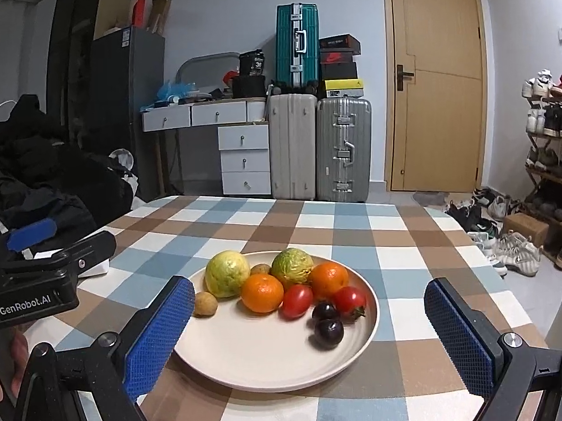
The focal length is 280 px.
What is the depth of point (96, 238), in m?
0.15
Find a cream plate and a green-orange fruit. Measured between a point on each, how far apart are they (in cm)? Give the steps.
Cream plate: pixel (270, 362), depth ≈ 20.3 cm
Green-orange fruit: pixel (292, 268), depth ≈ 27.8 cm
Gap across the image ≈ 6.8 cm
Depth gap = 27.8 - 20.3 = 7.5 cm
Distance = sqrt(gap across the image^2 + depth gap^2) = sqrt(6.8^2 + 7.5^2) = 10.1 cm
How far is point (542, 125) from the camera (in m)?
1.08
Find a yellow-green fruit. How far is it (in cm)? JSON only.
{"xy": [227, 273], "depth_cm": 26.7}
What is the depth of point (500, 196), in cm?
175.5
